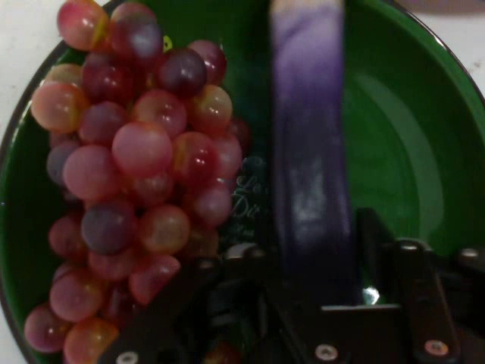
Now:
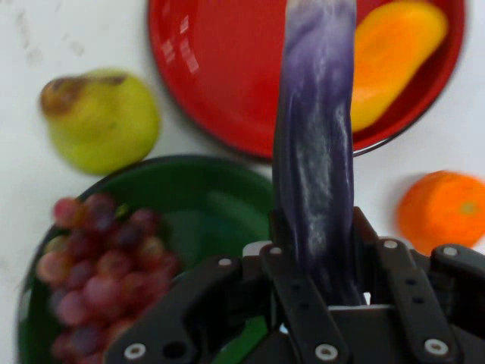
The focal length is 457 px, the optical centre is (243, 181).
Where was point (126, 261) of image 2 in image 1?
[180, 111]
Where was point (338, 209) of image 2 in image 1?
moved
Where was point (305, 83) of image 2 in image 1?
moved
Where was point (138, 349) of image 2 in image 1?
on the gripper
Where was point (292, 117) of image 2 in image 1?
moved
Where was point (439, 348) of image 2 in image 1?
on the gripper
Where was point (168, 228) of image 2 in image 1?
[240, 79]
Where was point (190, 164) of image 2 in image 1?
out of view
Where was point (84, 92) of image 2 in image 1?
out of view
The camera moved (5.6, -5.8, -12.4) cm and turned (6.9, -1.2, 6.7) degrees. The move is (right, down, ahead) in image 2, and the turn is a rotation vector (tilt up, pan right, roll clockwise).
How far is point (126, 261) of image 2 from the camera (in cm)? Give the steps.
Same point in image 1: (180, 111)
Lens distortion: small
Without the rotation = (180, 111) rotated by (-6.9, 1.2, -6.7) degrees = (186, 174)
Parallax in y = 174 - 261 = -87 px
Pixels from centre = 174 - 181 = -7 px
Depth = (focal length · move down - pixels from centre · move ahead) / parallax = (457 · (-5.8) - (-7) · (-12.4)) / (-87) = (-2650.6 - 86.8) / (-87) = -2737.4 / (-87) = 31.5 cm
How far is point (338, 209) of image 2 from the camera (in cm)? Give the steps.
Same point in image 1: it moved, so can't triangulate
Depth by eye ≈ 16.9 cm
